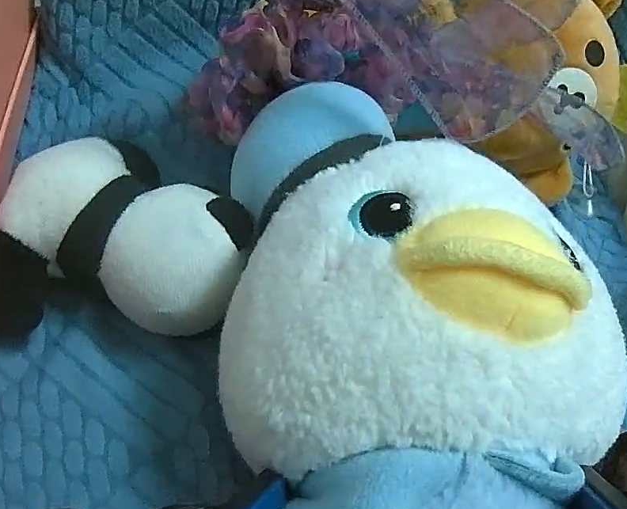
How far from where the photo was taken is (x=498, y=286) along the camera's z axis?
0.441 feet

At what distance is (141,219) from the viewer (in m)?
0.202

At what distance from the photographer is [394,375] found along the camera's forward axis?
0.131 meters

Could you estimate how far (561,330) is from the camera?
13.3cm

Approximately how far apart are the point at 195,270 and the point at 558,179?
22.3cm

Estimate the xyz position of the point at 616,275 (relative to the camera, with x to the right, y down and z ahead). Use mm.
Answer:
(172, 8, 320)

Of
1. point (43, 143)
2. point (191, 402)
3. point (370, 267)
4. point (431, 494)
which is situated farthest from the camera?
point (43, 143)

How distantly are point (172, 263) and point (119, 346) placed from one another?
5.3cm

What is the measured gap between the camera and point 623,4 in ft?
0.986

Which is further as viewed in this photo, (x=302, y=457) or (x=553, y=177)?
(x=553, y=177)

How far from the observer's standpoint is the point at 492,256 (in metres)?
0.134

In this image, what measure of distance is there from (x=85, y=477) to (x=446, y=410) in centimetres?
14.7

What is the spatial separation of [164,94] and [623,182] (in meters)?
0.284

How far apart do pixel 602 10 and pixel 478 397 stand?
0.257 metres

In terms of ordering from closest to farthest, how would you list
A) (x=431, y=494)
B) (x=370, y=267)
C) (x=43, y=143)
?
(x=431, y=494) < (x=370, y=267) < (x=43, y=143)

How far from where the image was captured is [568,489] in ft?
0.380

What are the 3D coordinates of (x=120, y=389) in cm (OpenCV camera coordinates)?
(-7.6, 4.9, 22.3)

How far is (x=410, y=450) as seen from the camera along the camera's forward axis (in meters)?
0.121

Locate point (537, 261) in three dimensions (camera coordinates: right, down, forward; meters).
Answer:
(0.051, 0.001, 0.134)

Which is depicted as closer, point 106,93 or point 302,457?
point 302,457

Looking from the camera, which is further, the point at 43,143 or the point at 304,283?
the point at 43,143

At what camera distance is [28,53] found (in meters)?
0.260

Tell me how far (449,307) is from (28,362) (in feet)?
0.553
